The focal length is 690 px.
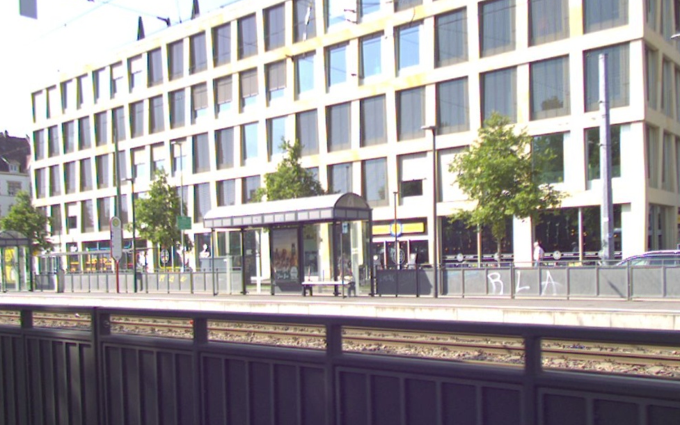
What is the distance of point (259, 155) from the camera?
161 feet

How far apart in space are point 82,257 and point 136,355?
59617 mm

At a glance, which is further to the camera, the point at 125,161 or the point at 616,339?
the point at 125,161

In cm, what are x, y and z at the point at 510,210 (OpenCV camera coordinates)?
(701, -6, 2912)

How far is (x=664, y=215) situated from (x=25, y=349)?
116 feet

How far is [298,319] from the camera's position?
16.6 meters

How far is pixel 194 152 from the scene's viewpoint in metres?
53.9

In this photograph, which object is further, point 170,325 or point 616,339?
point 170,325

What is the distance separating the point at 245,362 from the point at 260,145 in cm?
4265

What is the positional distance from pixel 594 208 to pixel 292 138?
20489mm

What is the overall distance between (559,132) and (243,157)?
23.5m

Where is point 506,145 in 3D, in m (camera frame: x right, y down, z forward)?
(7.19, -2.76, 30.79)

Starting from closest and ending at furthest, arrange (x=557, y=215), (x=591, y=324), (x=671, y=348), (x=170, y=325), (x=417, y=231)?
(x=671, y=348) < (x=591, y=324) < (x=170, y=325) < (x=557, y=215) < (x=417, y=231)

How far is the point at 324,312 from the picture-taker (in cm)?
1611

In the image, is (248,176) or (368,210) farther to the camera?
(248,176)

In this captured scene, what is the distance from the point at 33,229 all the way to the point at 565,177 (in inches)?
1651

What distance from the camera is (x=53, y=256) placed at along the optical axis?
57.3 m

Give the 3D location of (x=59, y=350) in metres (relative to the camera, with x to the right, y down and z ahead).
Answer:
(-3.59, 1.72, 8.62)

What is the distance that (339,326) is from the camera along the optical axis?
15595 millimetres

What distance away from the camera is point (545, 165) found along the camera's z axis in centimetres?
3061

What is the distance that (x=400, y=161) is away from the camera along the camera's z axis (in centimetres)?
4186

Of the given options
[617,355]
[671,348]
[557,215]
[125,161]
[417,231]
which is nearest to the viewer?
[617,355]

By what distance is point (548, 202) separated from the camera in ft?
96.6
